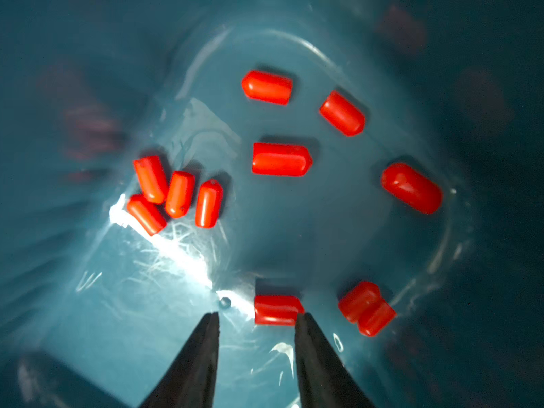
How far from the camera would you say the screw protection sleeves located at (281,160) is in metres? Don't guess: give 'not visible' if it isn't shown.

0.091 meters

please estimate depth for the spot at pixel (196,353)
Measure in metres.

0.073 meters

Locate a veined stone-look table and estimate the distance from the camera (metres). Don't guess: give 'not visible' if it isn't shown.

not visible

